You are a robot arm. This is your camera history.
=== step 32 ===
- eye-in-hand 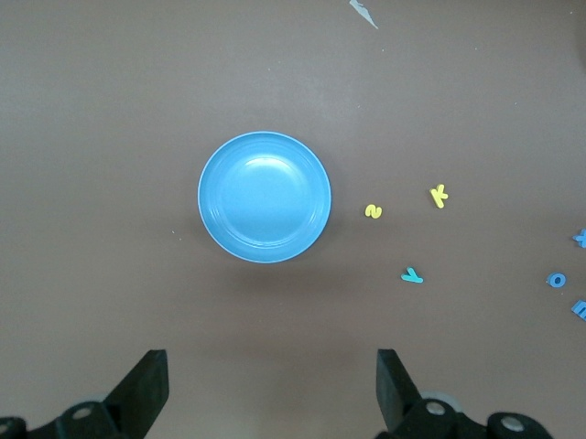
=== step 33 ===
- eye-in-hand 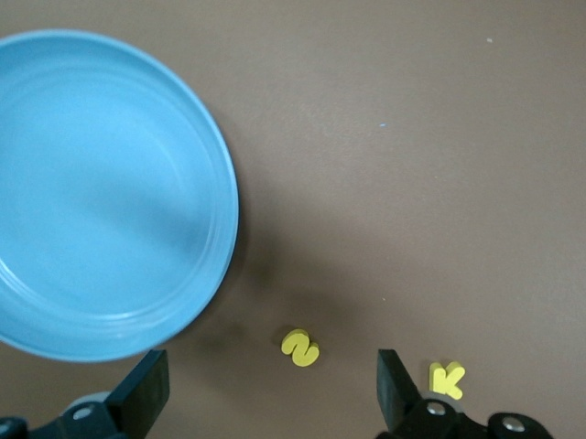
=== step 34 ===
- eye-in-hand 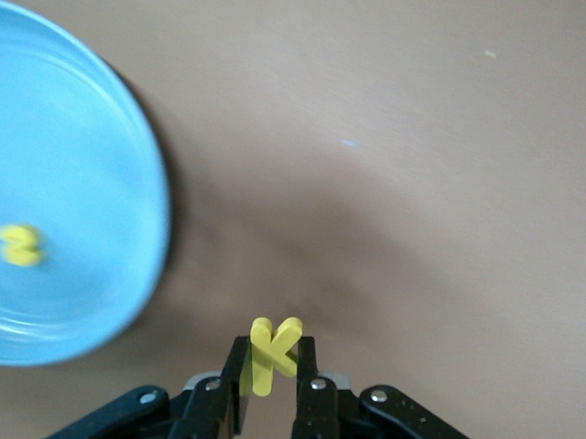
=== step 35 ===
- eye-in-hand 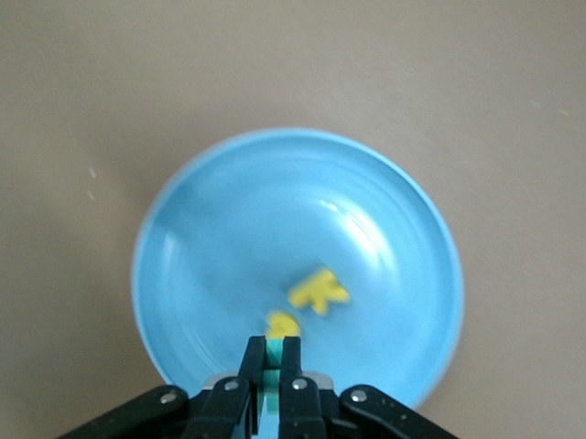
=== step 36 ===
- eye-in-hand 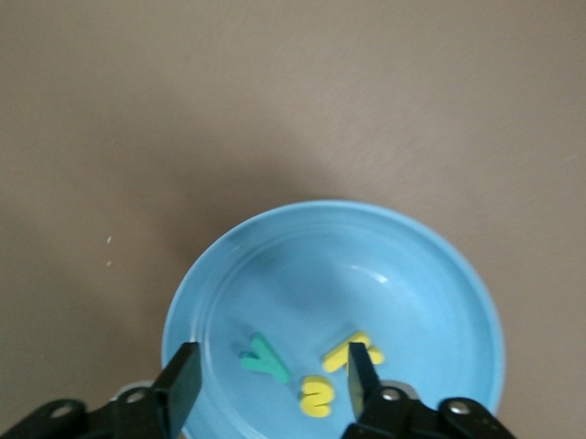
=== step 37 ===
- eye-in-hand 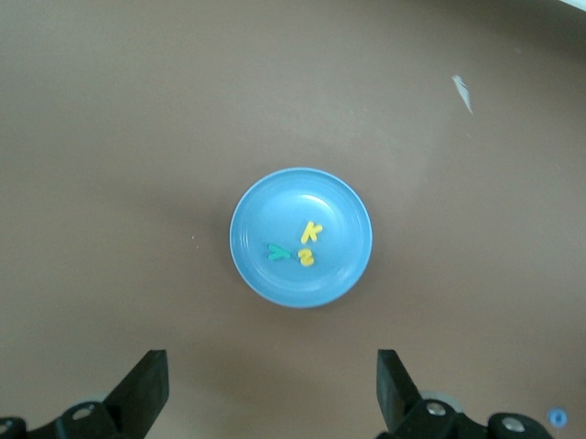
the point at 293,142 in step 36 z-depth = 21.4 cm
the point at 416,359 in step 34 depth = 21.8 cm
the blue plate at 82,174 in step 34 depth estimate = 20.5 cm
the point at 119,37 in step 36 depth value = 21.1 cm
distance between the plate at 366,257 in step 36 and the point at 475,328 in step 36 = 7.6 cm
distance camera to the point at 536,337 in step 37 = 53.4 cm
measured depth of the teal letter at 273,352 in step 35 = 15.1 cm
